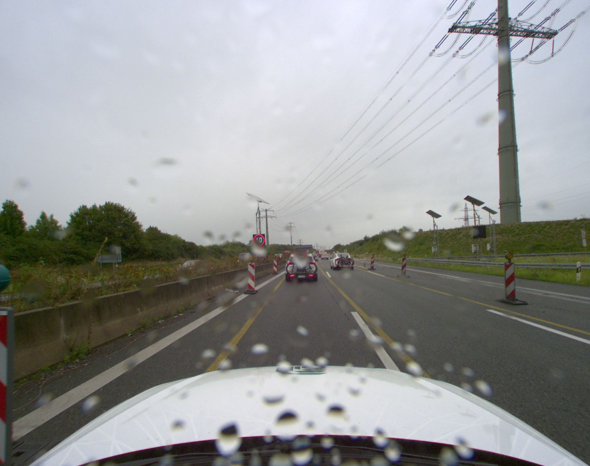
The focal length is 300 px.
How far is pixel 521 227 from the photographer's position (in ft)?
167

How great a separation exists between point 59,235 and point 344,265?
50.4m

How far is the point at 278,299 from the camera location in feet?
32.8

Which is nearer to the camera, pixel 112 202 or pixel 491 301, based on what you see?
pixel 491 301

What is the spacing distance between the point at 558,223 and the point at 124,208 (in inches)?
2919

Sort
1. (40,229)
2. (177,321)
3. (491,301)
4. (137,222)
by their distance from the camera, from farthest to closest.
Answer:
(137,222) → (40,229) → (491,301) → (177,321)

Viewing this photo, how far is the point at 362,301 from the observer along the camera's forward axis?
30.3 ft

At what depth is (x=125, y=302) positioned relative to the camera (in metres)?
6.02

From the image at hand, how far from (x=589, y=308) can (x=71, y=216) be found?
64.6m

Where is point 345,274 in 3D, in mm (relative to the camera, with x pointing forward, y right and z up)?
(22013, 3671, -3014)

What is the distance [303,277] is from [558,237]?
4804cm

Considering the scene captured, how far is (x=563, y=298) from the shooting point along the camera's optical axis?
363 inches

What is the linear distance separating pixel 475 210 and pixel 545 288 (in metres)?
17.4

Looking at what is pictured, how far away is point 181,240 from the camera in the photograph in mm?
71692

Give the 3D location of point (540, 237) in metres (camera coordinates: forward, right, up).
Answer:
(46.32, 37.64, -0.73)

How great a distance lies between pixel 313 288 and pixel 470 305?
21.4ft

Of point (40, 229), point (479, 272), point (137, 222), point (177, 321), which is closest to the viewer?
point (177, 321)

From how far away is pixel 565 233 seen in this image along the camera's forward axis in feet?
146

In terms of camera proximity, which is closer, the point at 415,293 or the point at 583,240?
the point at 415,293

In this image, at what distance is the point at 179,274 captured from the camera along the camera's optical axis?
9.81 meters

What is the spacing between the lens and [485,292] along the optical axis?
10827 mm

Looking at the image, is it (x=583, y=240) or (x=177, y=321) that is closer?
(x=177, y=321)

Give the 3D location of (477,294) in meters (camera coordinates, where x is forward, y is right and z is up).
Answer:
(10.24, 6.25, -2.10)
